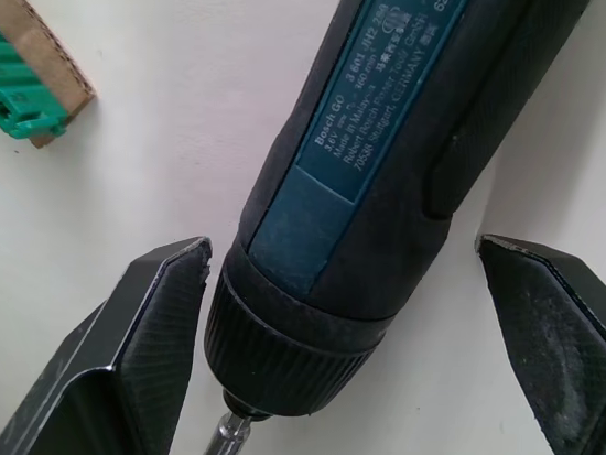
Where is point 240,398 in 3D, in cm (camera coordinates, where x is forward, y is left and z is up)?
(9.7, 1.4, -3.8)

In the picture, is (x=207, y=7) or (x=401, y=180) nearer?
(x=401, y=180)

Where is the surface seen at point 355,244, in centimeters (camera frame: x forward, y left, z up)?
(8.0, -1.0, -0.3)

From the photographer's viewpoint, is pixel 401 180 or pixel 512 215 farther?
pixel 512 215

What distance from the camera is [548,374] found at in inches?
2.93

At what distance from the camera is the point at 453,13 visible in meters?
0.063

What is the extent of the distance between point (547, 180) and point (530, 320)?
36 mm

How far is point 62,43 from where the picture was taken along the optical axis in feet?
0.386

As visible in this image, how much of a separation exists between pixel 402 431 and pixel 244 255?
0.226 feet

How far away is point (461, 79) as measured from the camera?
66 mm

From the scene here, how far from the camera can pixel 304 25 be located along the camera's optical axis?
0.322ft

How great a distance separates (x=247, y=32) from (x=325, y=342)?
0.242ft

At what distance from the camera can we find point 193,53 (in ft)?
0.356

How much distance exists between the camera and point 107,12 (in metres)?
0.111

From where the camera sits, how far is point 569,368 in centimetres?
6.9

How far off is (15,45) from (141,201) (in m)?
0.053

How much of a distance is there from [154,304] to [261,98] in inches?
2.35

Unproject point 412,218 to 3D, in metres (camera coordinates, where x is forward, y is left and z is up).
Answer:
(0.077, -0.020, 0.002)

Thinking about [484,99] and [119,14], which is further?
[119,14]

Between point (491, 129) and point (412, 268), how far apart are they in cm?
2.9

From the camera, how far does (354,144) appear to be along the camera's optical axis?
7.3cm
